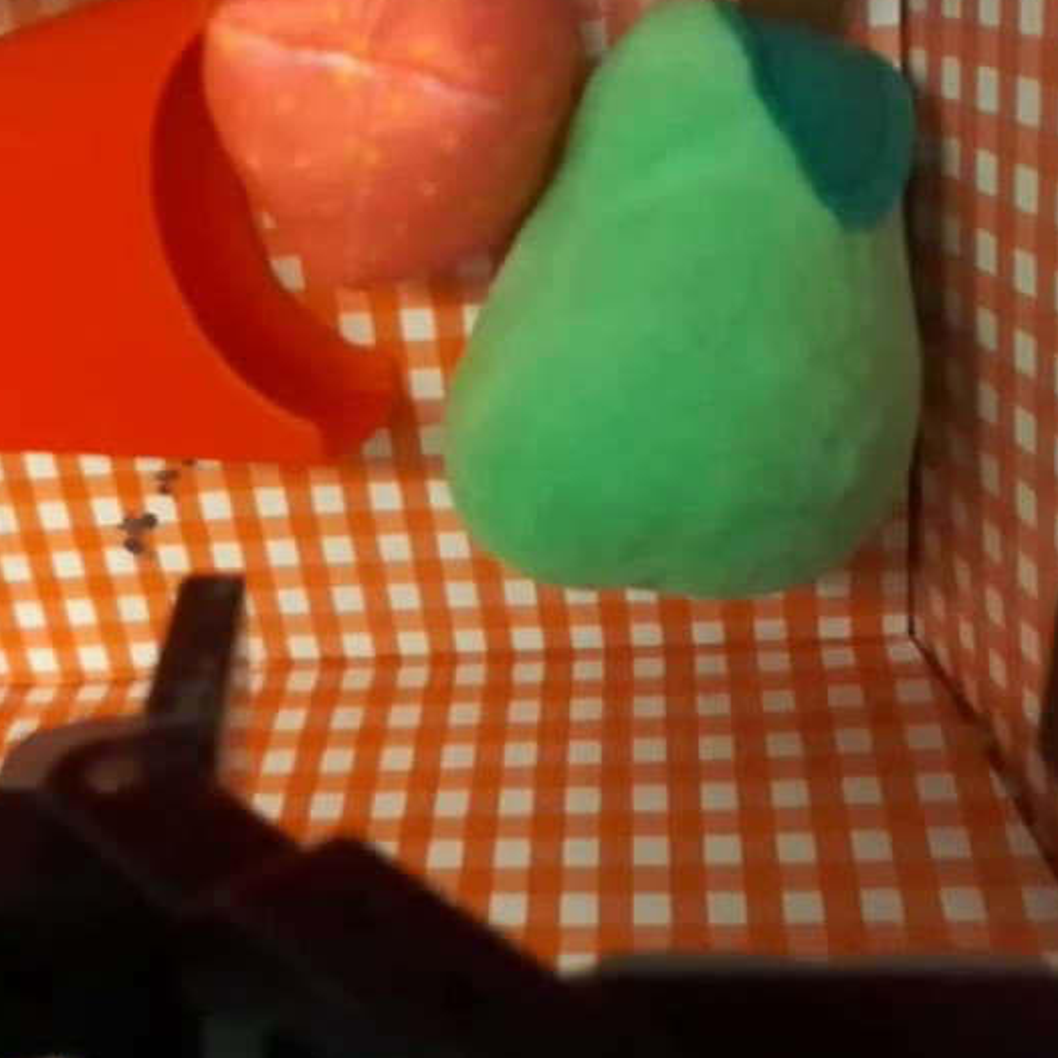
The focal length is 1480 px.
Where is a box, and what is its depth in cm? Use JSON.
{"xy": [671, 774], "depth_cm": 23.9}
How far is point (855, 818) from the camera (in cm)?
22.3
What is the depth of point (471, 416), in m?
0.196
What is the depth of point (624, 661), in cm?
26.5
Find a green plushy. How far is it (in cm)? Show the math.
Location: (689, 370)
Endpoints: (496, 280), (913, 312)
Apparent span = √((913 - 496)² + (312 - 280)²) = 418 px
True span ≈ 5.4 cm
Depth = focal length · true span / apparent span = 1480 · 5.4 / 418 = 19.1 cm
